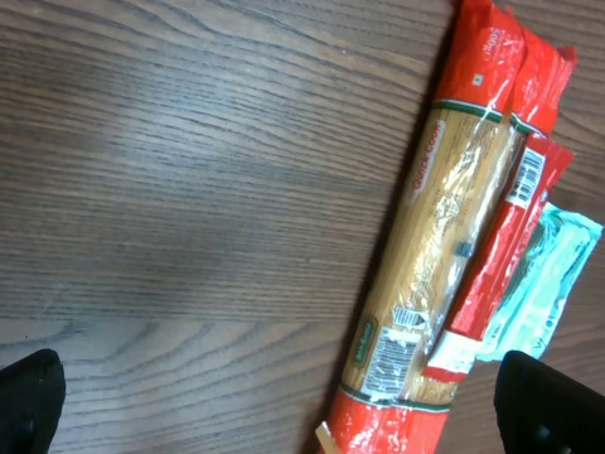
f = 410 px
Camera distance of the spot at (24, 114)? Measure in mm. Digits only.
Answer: 167
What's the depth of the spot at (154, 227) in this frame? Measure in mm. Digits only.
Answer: 201
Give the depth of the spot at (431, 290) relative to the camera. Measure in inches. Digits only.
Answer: 9.8
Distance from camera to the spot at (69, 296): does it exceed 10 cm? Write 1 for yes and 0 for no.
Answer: 1
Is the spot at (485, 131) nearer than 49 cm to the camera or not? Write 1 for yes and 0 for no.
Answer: 1
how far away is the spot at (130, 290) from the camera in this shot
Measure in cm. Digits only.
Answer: 20.3
